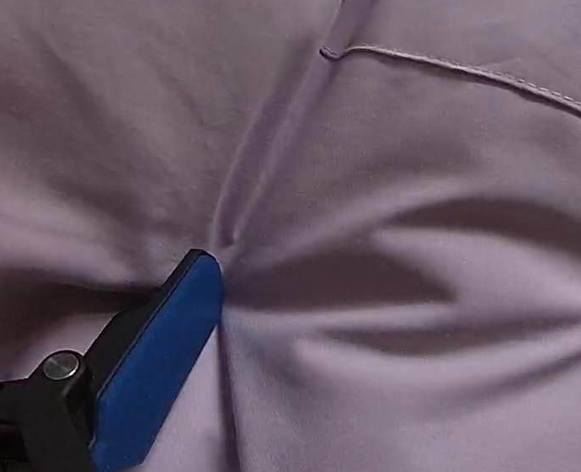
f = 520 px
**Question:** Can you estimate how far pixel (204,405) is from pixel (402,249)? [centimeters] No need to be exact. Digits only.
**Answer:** 6

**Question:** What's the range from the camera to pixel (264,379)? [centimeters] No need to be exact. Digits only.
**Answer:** 11

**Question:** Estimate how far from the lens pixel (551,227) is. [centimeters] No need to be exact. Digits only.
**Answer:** 10

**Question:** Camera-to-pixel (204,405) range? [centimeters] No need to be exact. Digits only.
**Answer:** 11

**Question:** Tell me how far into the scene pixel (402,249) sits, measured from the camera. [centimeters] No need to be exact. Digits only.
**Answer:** 11

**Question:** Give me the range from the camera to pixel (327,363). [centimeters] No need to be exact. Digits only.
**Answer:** 11

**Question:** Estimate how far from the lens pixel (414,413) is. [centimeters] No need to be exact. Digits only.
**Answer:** 10

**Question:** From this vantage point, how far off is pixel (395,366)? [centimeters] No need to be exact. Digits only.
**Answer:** 10

